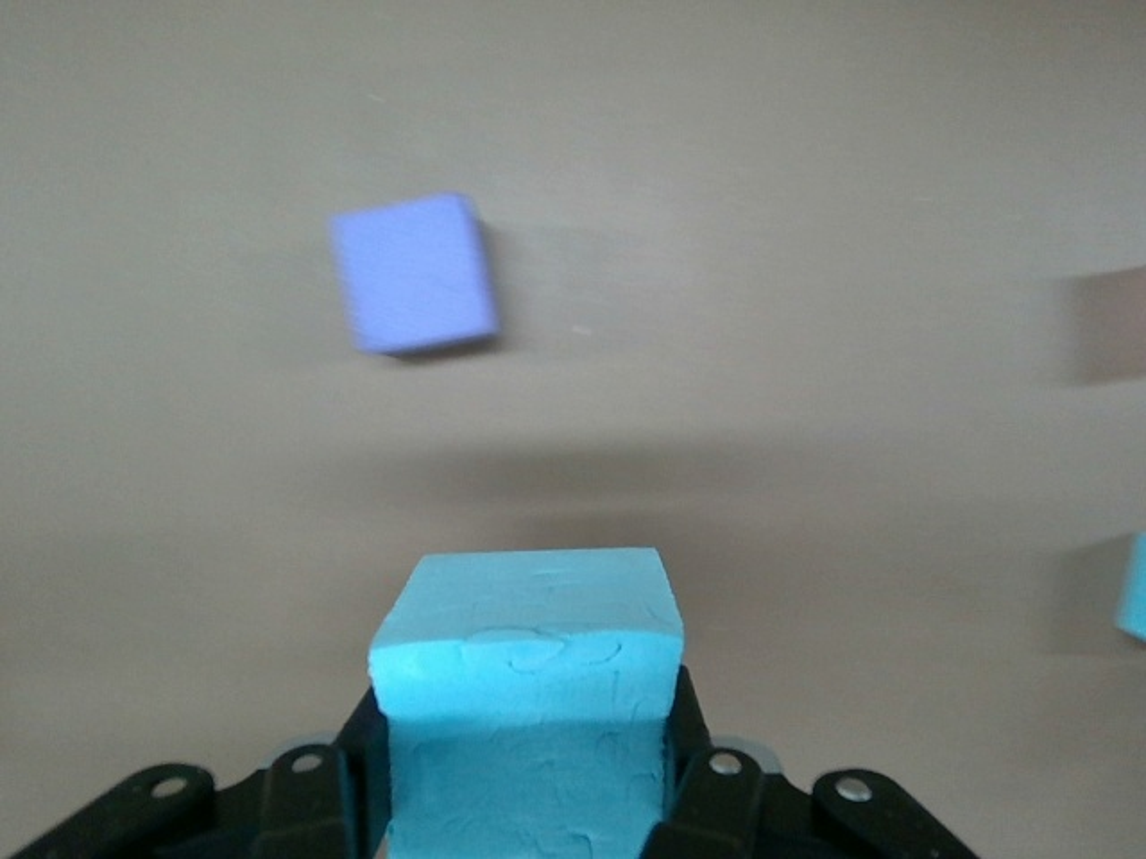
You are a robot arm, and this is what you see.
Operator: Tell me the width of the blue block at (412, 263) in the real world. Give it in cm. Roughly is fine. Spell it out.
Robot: six centimetres
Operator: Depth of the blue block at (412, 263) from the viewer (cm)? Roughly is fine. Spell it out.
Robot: twenty-nine centimetres
